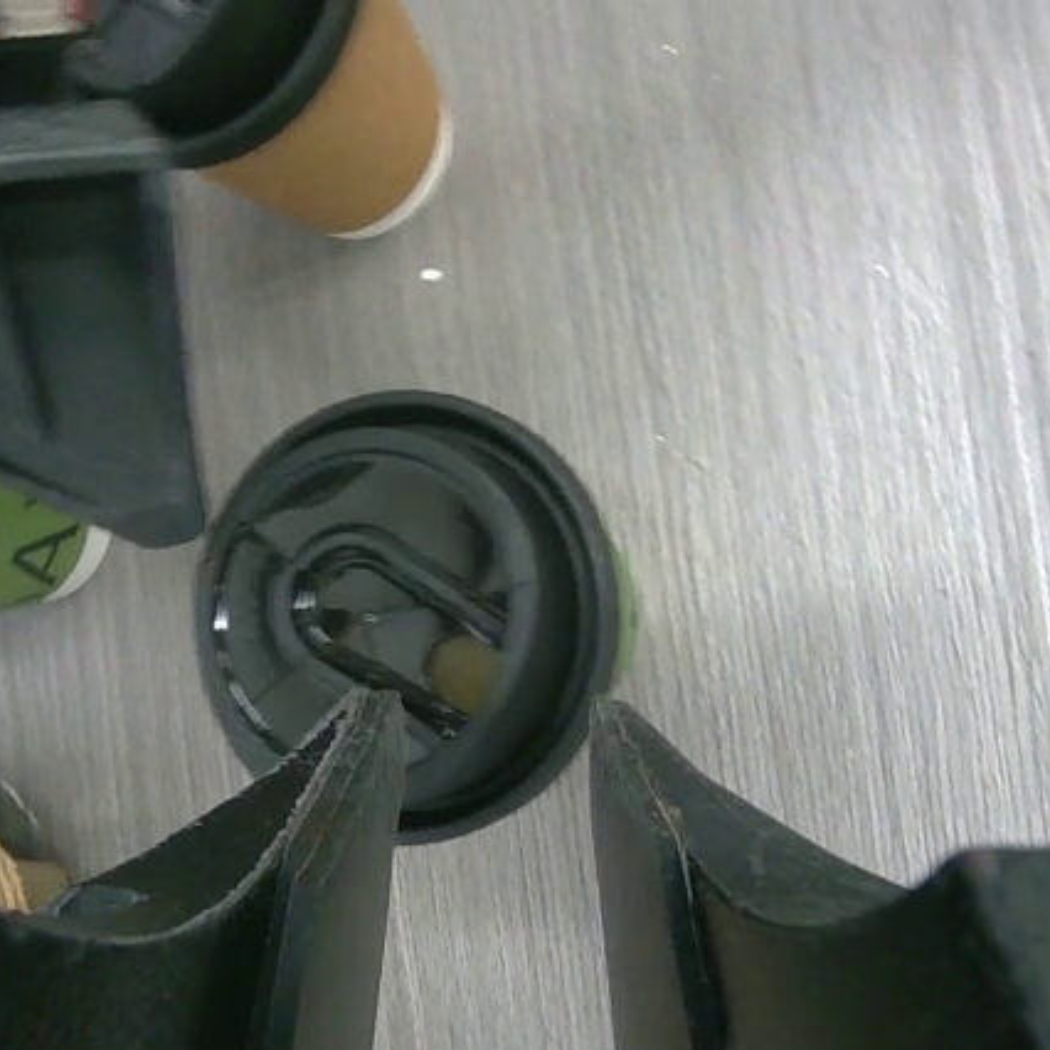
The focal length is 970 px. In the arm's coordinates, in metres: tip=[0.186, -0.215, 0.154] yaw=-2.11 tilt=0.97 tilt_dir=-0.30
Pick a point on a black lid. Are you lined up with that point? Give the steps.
Black lid: at (407, 548)
Spot straight below the gripper: (529, 708)
Gap right in the image ≈ -0.023 m
Gap up in the image ≈ 0.028 m
Image right, in the arm's axes = (cos(yaw), sin(yaw)) = (cos(-2.11), sin(-2.11)) = (-0.513, -0.858)
Image up, in the arm's axes = (-sin(yaw), cos(yaw)) = (0.858, -0.513)
Move = gap right · image right + gap up · image up = -0.023 · (-0.513, -0.858) + 0.028 · (0.858, -0.513) = (0.036, 0.005) m
New position = tip + move = (0.186, -0.215) + (0.036, 0.005) = (0.222, -0.210) m
Distance to move = √(0.036² + 0.005²) = 0.036 m
Lined up (within 0.02 m)? 0.036 ≥ 0.02, so no
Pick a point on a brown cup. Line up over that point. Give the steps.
Brown cup: at (358, 161)
Spot straight below the gripper: (529, 708)
Gap right in the image ≈ -0.069 m
Gap up in the image ≈ 0.143 m
Image right, in the arm's axes = (cos(yaw), sin(yaw)) = (cos(-2.11), sin(-2.11)) = (-0.513, -0.858)
Image up, in the arm's axes = (-sin(yaw), cos(yaw)) = (0.858, -0.513)
Move = gap right · image right + gap up · image up = -0.069 · (-0.513, -0.858) + 0.143 · (0.858, -0.513) = (0.158, -0.014) m
New position = tip + move = (0.186, -0.215) + (0.158, -0.014) = (0.344, -0.229) m
Distance to move = √(0.158² + (-0.014)²) = 0.159 m
Lined up before moving (within 0.02 m)? 0.159 ≥ 0.02, so no
